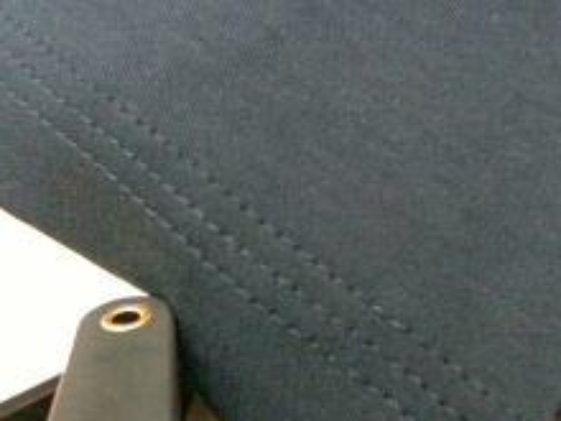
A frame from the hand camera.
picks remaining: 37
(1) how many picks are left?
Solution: 37 picks left
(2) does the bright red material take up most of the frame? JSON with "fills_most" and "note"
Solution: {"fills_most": true, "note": "the material is dark blue-grey, not bright red"}
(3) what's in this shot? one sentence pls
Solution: A close-up of dark blue-grey fabric with three diagonal rows of stitching, with a dark gripper finger at the lower left and a bright white area behind it.
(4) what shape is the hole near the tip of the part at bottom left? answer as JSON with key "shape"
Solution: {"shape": "round"}
(5) How far away from the viewer does the cloth at pixel column 365, row 174 sit?
Solution: I'd estimate 8.9 cm.
(6) What is the true 3D distance from the cloth at pixel column 365, row 174 to the point at column 54, row 98?
Solution: approx 5.4 cm
